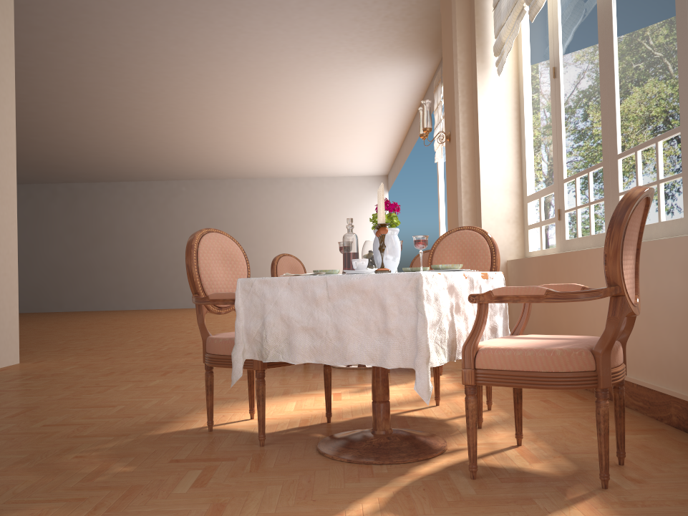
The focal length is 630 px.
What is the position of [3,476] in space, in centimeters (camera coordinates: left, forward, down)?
(120, 223, 77)

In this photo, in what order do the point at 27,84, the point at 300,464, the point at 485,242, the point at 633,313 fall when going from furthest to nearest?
the point at 27,84
the point at 485,242
the point at 300,464
the point at 633,313

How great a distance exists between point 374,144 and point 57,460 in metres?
13.6

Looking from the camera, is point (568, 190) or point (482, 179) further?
point (482, 179)

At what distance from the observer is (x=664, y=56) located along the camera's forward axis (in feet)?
9.82

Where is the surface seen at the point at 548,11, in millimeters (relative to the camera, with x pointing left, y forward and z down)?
(-1459, 4563, -1765)

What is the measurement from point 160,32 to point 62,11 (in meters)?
1.20

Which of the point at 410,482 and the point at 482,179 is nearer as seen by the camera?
the point at 410,482

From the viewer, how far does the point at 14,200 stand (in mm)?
5802

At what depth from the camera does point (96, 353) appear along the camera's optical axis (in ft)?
21.4

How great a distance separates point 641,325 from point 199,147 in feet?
44.7

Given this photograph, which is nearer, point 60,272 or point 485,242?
point 485,242

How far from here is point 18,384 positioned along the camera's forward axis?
4446 mm

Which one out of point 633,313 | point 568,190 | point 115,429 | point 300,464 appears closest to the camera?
point 633,313

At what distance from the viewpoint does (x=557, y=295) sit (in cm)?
191

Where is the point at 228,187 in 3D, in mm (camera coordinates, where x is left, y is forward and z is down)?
(3601, 19900, -2213)

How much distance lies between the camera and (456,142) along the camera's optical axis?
18.1 ft

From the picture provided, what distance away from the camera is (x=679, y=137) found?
2874 mm

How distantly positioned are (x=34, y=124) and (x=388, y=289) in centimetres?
1283

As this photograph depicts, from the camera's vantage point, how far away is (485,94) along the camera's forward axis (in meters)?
5.31

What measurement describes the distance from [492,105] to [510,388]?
8.54 feet

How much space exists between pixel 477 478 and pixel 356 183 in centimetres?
1816

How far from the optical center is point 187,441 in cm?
267
